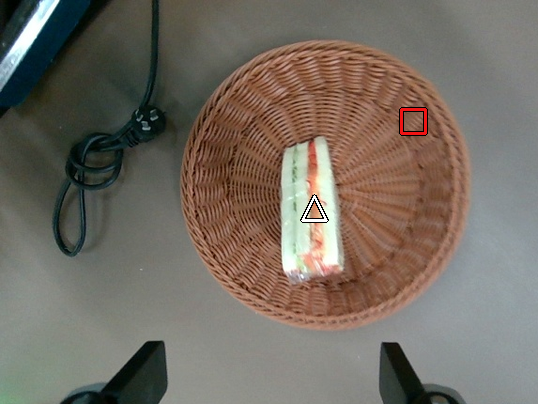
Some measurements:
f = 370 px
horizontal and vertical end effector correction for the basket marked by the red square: 5.0 inches to the right, then 5.0 inches up.
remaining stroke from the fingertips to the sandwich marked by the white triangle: 7.1 inches.
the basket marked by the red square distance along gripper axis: 9.1 inches.
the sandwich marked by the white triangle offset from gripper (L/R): 0.9 inches to the right.
